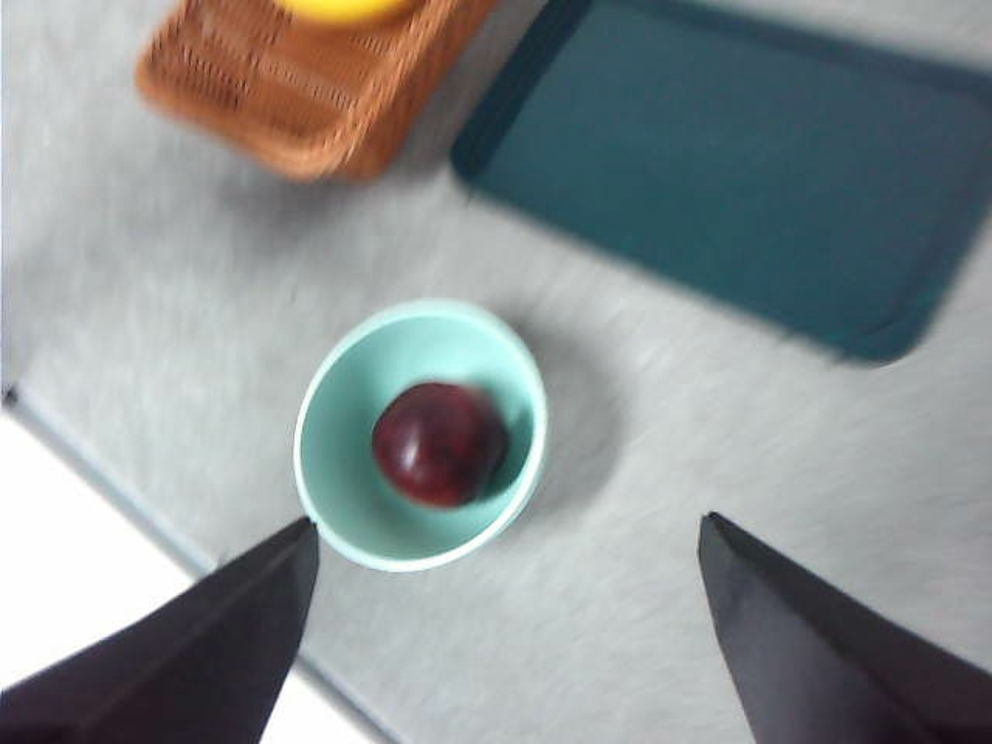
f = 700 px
<question>For this image, determine the depth of the teal bowl near (428, 340). Give it in centimeters.</question>
<answer>About 35.1 cm.</answer>
<question>Teleop check — nudging the hand 61 cm forward, would it still be short of the dark green tray near (797, 174)?</question>
<answer>No.</answer>
<question>How far left or right should I steer the arm to line up with the teal bowl near (428, 340)? Give it in centimeters.</question>
<answer>4.1 cm to the left.</answer>
